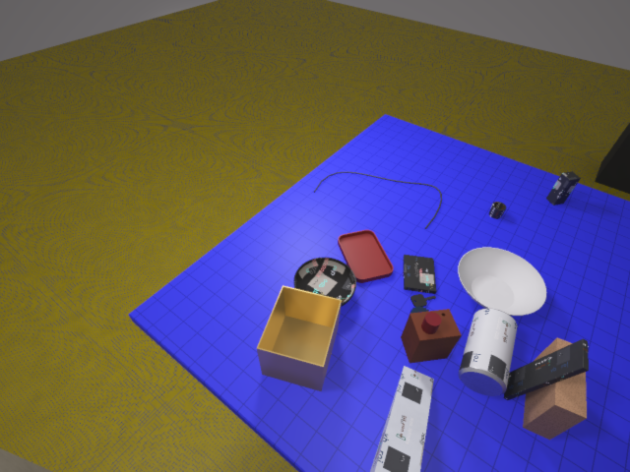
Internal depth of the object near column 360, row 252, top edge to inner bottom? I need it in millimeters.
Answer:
10 mm
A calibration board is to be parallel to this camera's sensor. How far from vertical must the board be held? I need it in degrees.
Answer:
46 deg
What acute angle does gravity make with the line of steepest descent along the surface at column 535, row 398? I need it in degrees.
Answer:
0 deg
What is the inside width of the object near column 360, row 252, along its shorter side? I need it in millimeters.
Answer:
77 mm
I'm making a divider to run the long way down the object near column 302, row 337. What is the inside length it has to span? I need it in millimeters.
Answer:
108 mm
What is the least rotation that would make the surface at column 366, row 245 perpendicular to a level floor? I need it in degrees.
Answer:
90 deg
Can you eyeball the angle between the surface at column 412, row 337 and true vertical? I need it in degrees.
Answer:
1 deg
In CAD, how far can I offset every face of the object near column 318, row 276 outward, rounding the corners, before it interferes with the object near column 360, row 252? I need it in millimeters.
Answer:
14 mm
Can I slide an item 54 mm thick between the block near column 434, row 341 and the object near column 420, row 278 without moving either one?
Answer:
yes
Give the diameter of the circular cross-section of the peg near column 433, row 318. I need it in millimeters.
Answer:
23 mm
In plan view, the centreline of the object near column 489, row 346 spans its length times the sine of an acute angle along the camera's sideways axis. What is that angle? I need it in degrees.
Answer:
27 deg
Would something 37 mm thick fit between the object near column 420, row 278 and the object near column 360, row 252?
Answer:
no
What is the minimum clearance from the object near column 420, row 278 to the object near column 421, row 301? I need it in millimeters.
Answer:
6 mm
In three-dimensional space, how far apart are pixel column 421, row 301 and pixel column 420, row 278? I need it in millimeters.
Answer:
48 mm
